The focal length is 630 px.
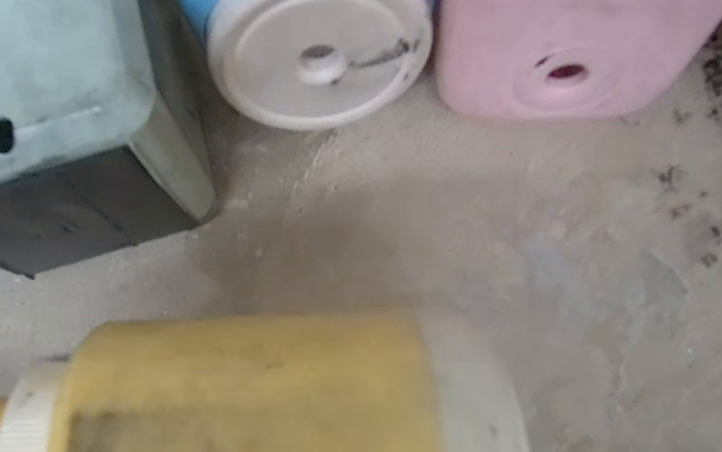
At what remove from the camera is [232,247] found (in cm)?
15.9

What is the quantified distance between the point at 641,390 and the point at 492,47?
0.077 m

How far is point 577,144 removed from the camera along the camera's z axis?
0.169 m

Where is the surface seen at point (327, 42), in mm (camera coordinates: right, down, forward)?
(-8, -34, 138)

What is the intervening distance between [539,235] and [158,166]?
0.299ft

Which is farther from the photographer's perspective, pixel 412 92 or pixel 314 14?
pixel 412 92

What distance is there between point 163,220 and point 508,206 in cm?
8.4

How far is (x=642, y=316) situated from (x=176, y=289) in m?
0.111

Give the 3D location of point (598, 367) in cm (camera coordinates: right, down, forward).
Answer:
(5.3, 3.1, 14.8)

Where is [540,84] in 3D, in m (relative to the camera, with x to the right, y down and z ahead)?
(0.038, -0.027, 0.151)

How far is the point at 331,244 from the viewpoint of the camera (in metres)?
0.159

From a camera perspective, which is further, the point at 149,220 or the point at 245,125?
the point at 245,125

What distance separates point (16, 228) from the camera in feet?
0.404

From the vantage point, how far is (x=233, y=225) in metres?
0.162

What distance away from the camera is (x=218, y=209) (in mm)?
163

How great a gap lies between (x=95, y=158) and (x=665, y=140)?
0.439ft

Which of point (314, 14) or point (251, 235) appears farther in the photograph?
point (251, 235)

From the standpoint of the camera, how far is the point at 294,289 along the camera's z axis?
155mm

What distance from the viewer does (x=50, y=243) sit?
0.441 feet

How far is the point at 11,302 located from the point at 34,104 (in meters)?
0.069

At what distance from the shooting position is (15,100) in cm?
10.7
